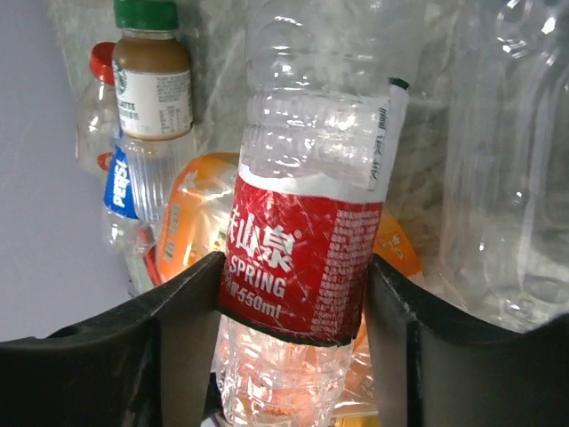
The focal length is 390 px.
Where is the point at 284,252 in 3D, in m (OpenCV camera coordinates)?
(0.000, 0.011, 0.113)

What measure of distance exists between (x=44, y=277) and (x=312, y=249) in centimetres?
62.9

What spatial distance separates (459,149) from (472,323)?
0.317 feet

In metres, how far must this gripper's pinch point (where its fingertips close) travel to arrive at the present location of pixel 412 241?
0.069

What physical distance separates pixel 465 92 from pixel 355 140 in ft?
0.223

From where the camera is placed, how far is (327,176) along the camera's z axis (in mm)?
108

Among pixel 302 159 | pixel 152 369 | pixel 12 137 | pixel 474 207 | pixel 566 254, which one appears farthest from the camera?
pixel 12 137

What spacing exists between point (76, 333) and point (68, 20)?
554 mm

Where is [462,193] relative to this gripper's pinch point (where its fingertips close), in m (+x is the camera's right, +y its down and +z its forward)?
(0.071, -0.026, 0.008)

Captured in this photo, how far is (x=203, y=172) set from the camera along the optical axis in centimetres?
21.7

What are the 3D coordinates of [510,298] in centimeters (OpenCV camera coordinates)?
(9.5, 3.6, 15.4)

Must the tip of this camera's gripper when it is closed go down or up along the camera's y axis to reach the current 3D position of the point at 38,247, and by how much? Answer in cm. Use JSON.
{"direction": "down", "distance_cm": 3.3}

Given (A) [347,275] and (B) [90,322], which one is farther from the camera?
(A) [347,275]

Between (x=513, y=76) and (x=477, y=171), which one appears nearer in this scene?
(x=513, y=76)

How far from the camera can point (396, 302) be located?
0.090 metres

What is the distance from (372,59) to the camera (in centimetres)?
11.0

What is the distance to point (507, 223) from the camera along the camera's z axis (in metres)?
0.146

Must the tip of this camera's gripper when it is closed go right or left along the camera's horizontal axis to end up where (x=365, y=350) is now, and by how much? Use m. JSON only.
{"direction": "right", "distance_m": 0.033}

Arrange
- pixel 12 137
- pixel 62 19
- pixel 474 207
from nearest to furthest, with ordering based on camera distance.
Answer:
1. pixel 474 207
2. pixel 62 19
3. pixel 12 137

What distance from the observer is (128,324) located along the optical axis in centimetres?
7.9

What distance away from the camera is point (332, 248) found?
11.1 cm

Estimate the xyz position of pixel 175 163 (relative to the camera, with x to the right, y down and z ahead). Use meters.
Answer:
(-0.091, -0.042, 0.330)

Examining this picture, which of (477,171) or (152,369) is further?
(477,171)

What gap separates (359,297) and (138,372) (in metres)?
0.070

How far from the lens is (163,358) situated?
84mm

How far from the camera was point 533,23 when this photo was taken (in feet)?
0.392

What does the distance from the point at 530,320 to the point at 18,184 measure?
64.8 cm
